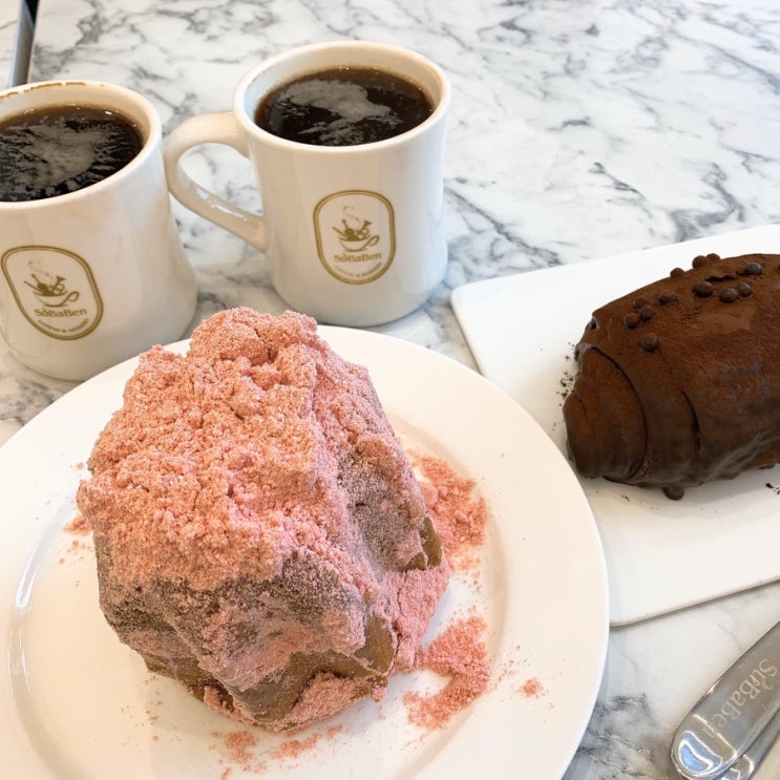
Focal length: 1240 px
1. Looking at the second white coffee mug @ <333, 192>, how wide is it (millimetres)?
96 millimetres
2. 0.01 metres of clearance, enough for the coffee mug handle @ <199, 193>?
no
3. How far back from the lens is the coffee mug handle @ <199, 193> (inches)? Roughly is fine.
20 inches
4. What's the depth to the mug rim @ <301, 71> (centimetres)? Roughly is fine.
51 centimetres
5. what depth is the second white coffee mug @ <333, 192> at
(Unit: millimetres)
476 millimetres
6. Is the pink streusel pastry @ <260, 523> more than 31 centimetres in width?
no
